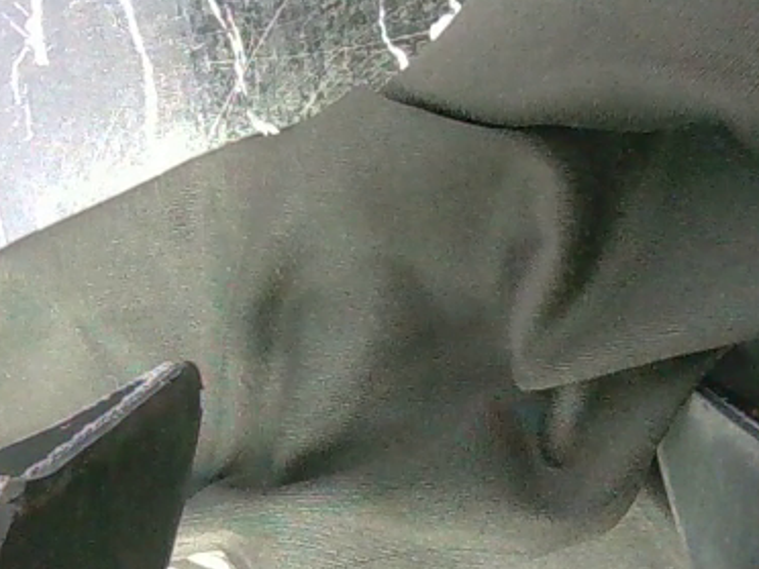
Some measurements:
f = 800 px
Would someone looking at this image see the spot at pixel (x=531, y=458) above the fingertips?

no

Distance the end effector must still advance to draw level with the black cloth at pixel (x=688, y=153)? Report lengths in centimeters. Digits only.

0.9

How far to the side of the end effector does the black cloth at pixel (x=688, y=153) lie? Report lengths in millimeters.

40 to the right

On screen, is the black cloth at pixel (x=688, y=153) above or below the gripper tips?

above

